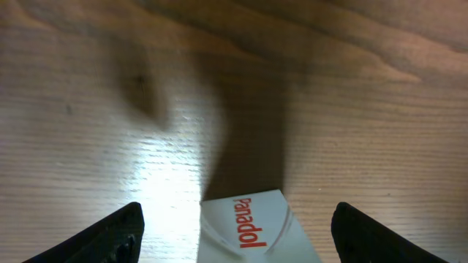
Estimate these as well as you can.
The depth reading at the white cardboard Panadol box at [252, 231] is eleven centimetres.
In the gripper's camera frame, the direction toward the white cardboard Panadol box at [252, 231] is down.
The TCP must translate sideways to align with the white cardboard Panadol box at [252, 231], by one centimetre to the right.
